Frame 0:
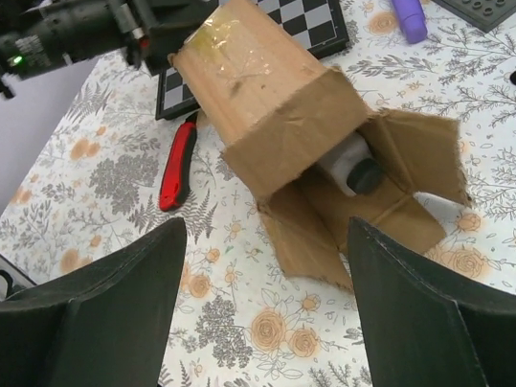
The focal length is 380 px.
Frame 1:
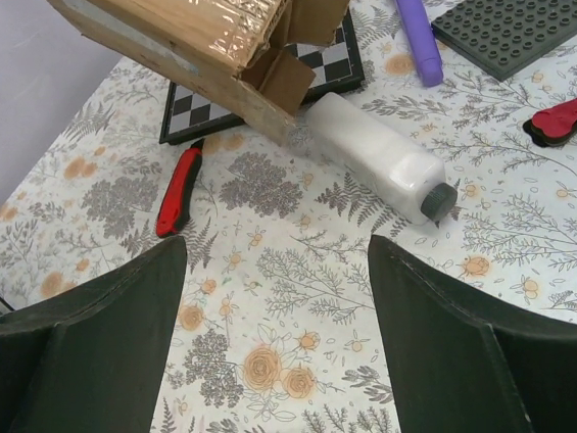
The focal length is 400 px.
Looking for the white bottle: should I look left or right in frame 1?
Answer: Right.
